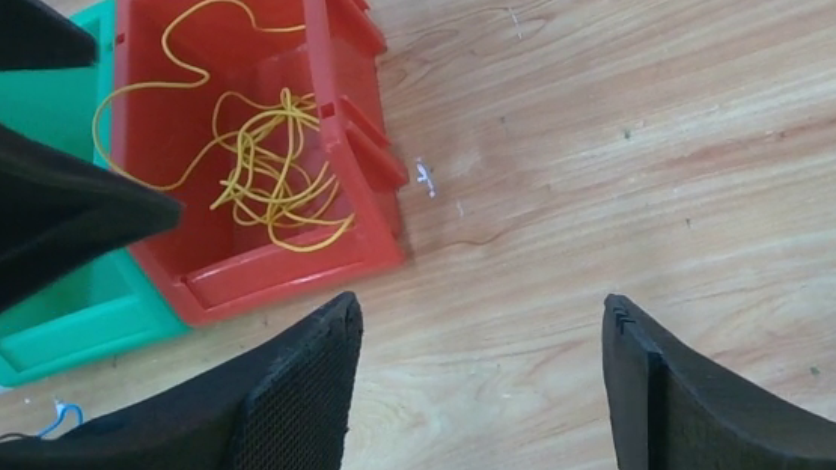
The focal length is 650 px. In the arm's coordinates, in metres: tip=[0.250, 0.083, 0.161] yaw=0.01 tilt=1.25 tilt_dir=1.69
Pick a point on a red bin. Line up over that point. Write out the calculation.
Red bin: pixel (216, 265)
Spot straight below the gripper: (603, 389)
Error right in the picture ≈ -0.175 m
Error up in the picture ≈ 0.059 m
Picture right, in the arm's axes = (cos(yaw), sin(yaw)) = (cos(0.01), sin(0.01)) = (1.000, 0.010)
Picture up, in the arm's axes = (-sin(yaw), cos(yaw)) = (-0.010, 1.000)
Move = error right * picture right + error up * picture up = -0.175 * (1.000, 0.010) + 0.059 * (-0.010, 1.000) = (-0.176, 0.057) m
Target = tip + move = (0.250, 0.083) + (-0.176, 0.057) = (0.074, 0.140) m
Length of the move = sqrt((-0.176)^2 + 0.057^2) = 0.185 m
Lined up before moving (within 0.02 m)? 0.185 >= 0.02, so no
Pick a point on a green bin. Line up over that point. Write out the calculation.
Green bin: pixel (95, 315)
Spot straight below the gripper: (603, 389)
Error right in the picture ≈ -0.247 m
Error up in the picture ≈ 0.039 m
Picture right, in the arm's axes = (cos(yaw), sin(yaw)) = (cos(0.01), sin(0.01)) = (1.000, 0.010)
Picture up, in the arm's axes = (-sin(yaw), cos(yaw)) = (-0.010, 1.000)
Move = error right * picture right + error up * picture up = -0.247 * (1.000, 0.010) + 0.039 * (-0.010, 1.000) = (-0.247, 0.037) m
Target = tip + move = (0.250, 0.083) + (-0.247, 0.037) = (0.003, 0.120) m
Length of the move = sqrt((-0.247)^2 + 0.037^2) = 0.250 m
Lined up before moving (within 0.02 m)? 0.250 >= 0.02, so no
